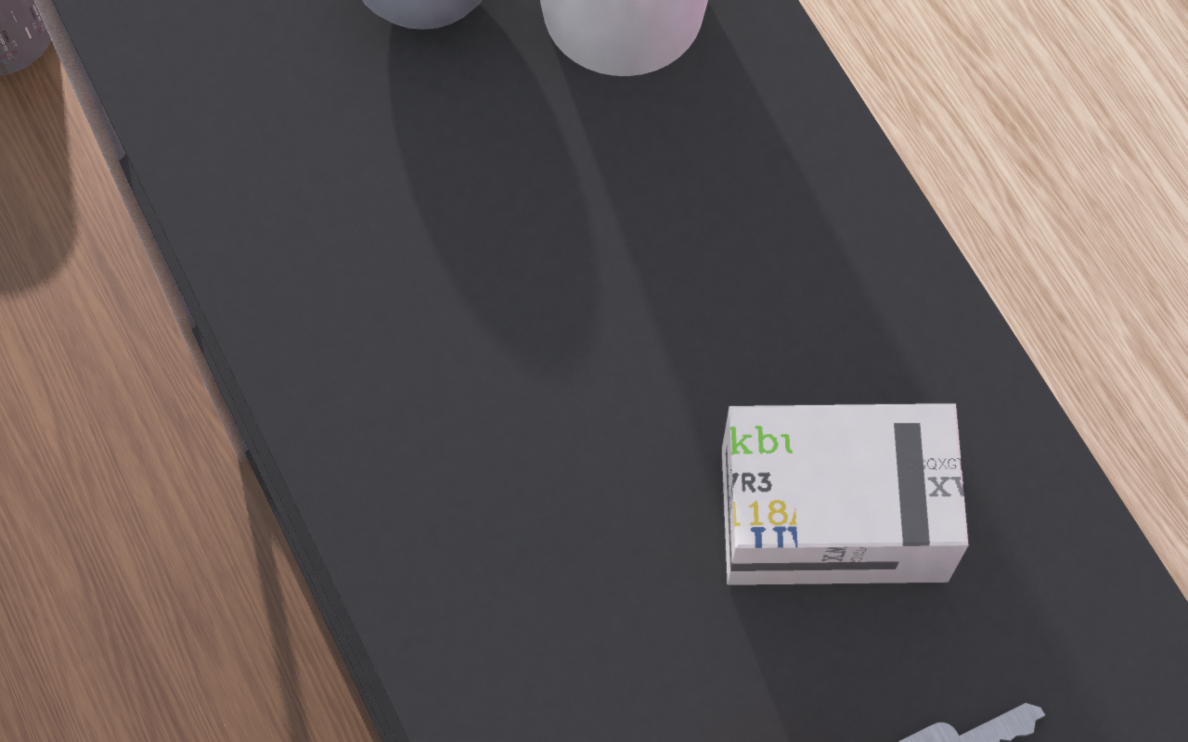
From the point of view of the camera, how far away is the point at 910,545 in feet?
1.75

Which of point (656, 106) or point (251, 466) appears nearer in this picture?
point (656, 106)

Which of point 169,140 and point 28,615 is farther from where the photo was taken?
point 28,615

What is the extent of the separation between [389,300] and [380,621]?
9.7cm

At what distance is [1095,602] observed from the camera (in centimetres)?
56.4

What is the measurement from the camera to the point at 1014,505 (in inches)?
22.63

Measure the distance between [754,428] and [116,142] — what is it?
1.136 feet

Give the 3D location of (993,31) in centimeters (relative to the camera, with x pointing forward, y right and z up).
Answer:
(198.1, 38.6, 32.7)

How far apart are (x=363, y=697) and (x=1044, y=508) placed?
0.54 meters

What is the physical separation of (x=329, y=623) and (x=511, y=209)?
19.49 inches

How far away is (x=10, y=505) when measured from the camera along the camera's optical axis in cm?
109.8

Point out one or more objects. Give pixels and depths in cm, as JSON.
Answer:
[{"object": "box", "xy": [843, 493], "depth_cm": 54.0}]

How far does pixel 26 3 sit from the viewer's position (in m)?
1.16

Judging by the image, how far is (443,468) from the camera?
57.8 centimetres

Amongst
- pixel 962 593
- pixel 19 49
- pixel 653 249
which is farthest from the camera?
pixel 19 49

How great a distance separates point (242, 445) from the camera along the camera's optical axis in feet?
3.56

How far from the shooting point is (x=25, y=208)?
1167 mm

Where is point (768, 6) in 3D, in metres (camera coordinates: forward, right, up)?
(0.638, 0.054, 0.114)
